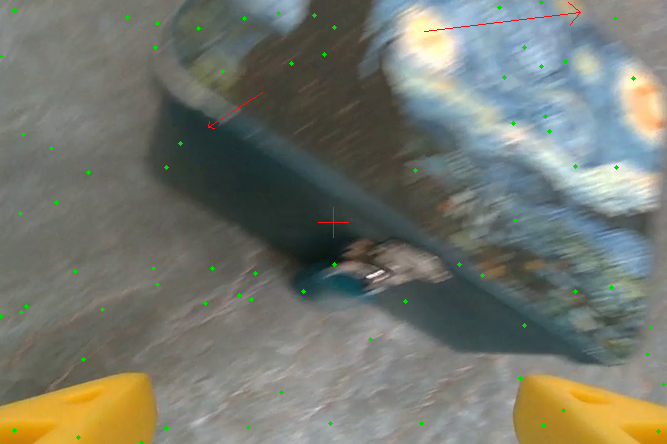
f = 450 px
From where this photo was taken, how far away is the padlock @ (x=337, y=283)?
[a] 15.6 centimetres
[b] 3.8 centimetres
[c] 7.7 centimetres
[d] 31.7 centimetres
[a] 15.6 centimetres
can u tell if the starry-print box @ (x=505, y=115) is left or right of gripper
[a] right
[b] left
[a] right
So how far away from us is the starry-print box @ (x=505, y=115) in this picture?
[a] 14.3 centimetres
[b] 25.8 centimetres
[a] 14.3 centimetres
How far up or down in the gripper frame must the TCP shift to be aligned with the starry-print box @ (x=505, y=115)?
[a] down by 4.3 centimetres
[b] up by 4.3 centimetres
[b] up by 4.3 centimetres
